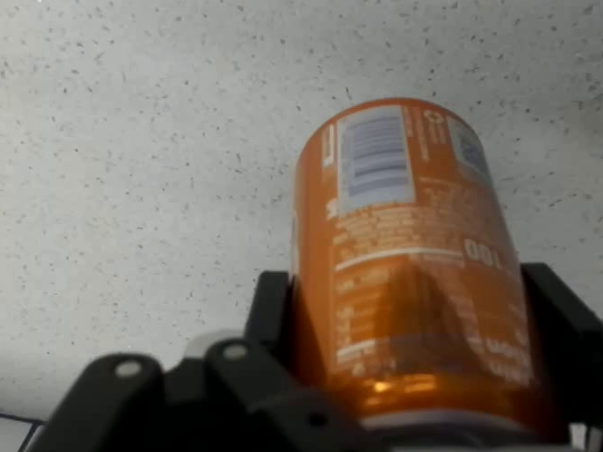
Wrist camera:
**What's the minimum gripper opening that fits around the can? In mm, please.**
~51 mm

